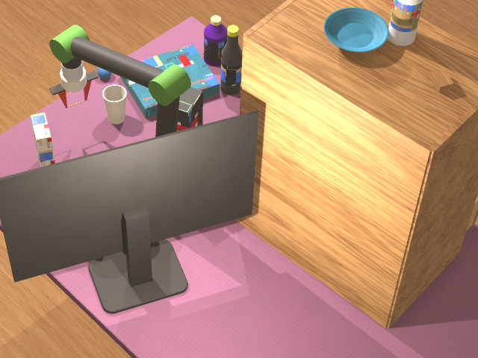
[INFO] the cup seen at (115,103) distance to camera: 303 centimeters.
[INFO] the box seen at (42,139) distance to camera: 282 centimeters.
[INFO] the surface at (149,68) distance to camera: 261 centimeters.
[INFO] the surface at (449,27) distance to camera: 477 centimeters.
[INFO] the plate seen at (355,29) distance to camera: 241 centimeters.
